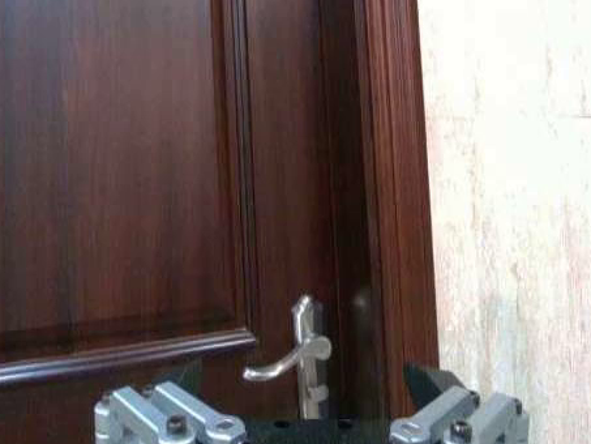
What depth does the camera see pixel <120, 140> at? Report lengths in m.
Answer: 0.524
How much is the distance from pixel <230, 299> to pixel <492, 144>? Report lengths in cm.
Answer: 38.9
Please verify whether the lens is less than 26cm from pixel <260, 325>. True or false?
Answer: false
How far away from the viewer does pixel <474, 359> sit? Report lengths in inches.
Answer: 21.9
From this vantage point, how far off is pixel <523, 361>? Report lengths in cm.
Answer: 58.2
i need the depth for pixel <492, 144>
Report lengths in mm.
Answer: 587
